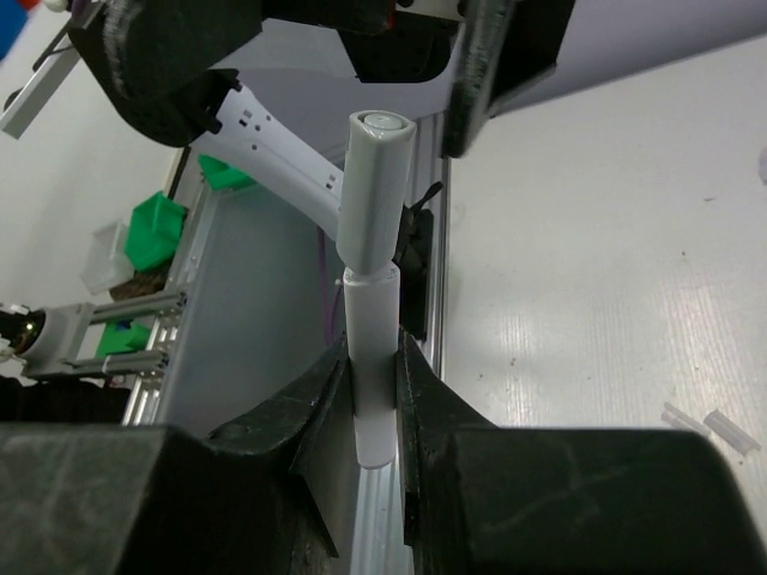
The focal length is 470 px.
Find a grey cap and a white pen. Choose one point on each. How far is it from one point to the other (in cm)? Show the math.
Grey cap: at (374, 180), depth ≈ 8.8 cm
White pen: at (370, 314), depth ≈ 11.1 cm
Gap across the image ≈ 2.6 cm
Depth gap = 11.1 - 8.8 = 2.3 cm
Total distance = √(gap across the image² + depth gap²) = √(2.6² + 2.3²) = 3.5 cm
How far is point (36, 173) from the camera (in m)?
1.792
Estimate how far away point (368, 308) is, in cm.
10.9
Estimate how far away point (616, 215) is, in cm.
56.1
